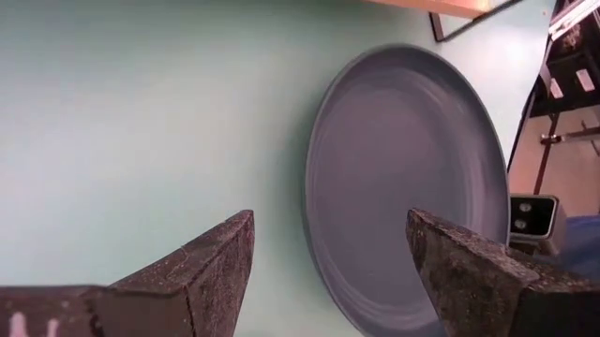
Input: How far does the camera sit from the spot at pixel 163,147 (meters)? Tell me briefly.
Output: Roughly 0.138 metres from the viewpoint.
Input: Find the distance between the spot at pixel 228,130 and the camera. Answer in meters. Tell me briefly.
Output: Around 0.155 metres.
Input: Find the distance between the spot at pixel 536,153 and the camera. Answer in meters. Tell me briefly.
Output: 2.130 metres from the camera.
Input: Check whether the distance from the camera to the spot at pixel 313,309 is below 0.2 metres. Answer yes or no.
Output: yes
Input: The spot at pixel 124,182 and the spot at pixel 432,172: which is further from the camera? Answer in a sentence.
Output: The spot at pixel 432,172 is farther.
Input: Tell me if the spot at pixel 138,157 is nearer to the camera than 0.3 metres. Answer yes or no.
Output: yes
